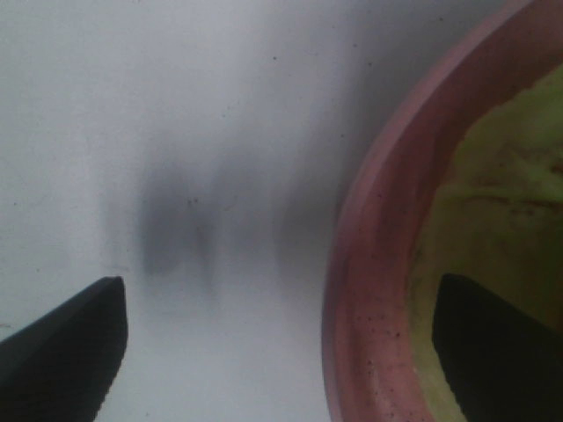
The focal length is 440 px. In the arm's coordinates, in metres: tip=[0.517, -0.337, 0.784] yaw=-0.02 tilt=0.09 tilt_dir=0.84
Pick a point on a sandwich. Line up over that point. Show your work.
Sandwich: pixel (498, 202)
Spot straight below the gripper: (277, 278)
Offset right in the image ≈ 0.057 m
Offset up in the image ≈ 0.030 m
Image right, in the arm's axes = (cos(yaw), sin(yaw)) = (cos(-0.02), sin(-0.02)) = (1.000, -0.020)
Image up, in the arm's axes = (-sin(yaw), cos(yaw)) = (0.020, 1.000)
Move = offset right × image right + offset up × image up = 0.057 × (1.000, -0.020) + 0.030 × (0.020, 1.000) = (0.058, 0.029) m
New position = tip + move = (0.517, -0.337) + (0.058, 0.029) = (0.575, -0.308) m
Distance to move = √(0.058² + 0.029²) = 0.065 m
Lined up before moving (within 0.02 m)? 0.065 ≥ 0.02, so no
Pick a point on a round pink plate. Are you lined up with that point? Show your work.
Round pink plate: pixel (369, 265)
Spot straight below the gripper: (277, 278)
Offset right in the image ≈ 0.026 m
Offset up in the image ≈ 0.010 m
Image right, in the arm's axes = (cos(yaw), sin(yaw)) = (cos(-0.02), sin(-0.02)) = (1.000, -0.020)
Image up, in the arm's axes = (-sin(yaw), cos(yaw)) = (0.020, 1.000)
Move = offset right × image right + offset up × image up = 0.026 × (1.000, -0.020) + 0.010 × (0.020, 1.000) = (0.026, 0.009) m
New position = tip + move = (0.517, -0.337) + (0.026, 0.009) = (0.543, -0.328) m
Distance to move = √(0.026² + 0.009²) = 0.028 m
Lined up (within 0.02 m)? 0.028 ≥ 0.02, so no
